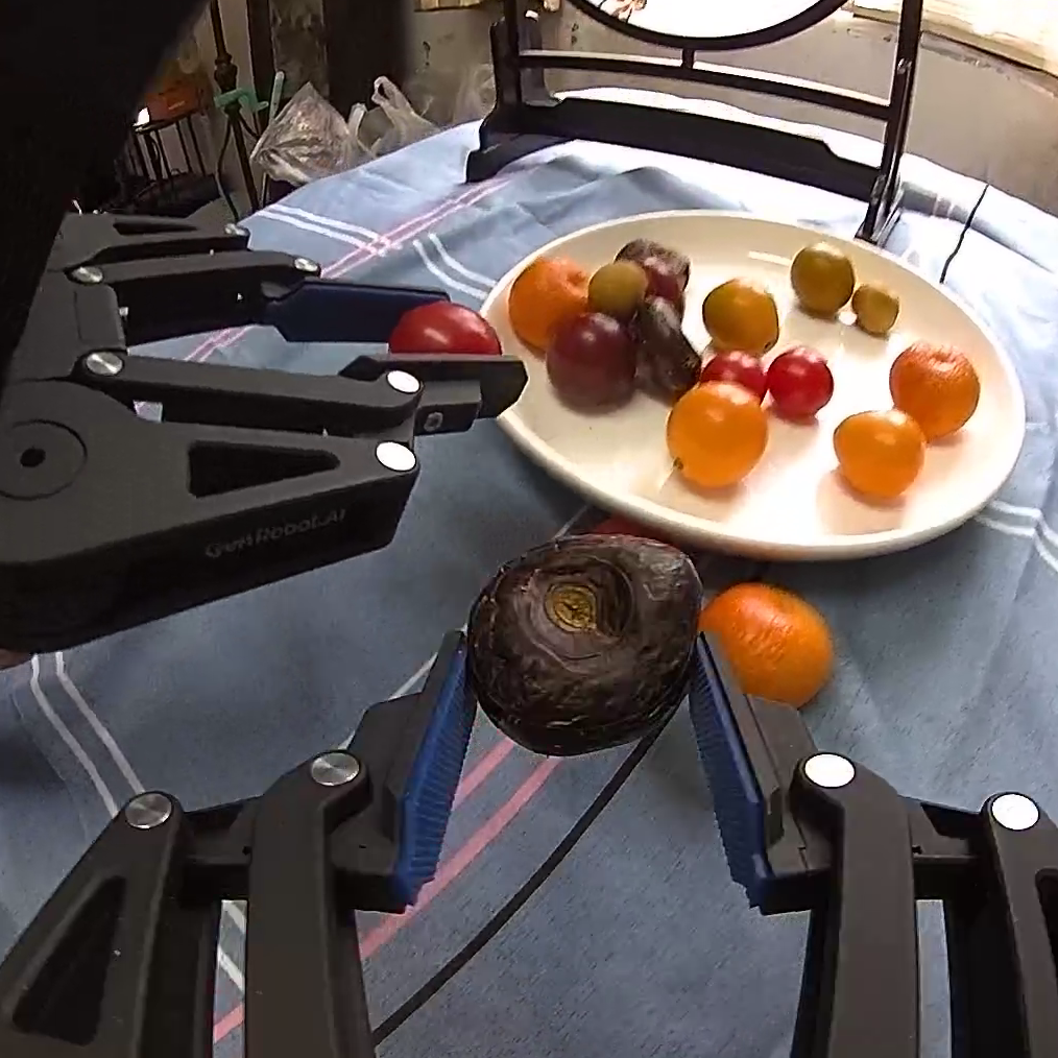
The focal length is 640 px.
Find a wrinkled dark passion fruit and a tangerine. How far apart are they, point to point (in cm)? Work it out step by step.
Wrinkled dark passion fruit: at (582, 630), depth ~ 11.3 cm
Tangerine: at (548, 291), depth ~ 28.3 cm
Difference across the image ~ 11.5 cm
Depth difference = 28.3 - 11.3 = 17.0 cm
Distance = sqrt(difference across the image**2 + depth difference**2) = sqrt(11.5**2 + 17.0**2) = 20.5 cm
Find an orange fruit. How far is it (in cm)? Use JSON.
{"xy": [774, 640], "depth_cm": 17.3}
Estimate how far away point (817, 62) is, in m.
0.905
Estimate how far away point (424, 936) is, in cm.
14.0
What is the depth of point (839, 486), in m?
0.245
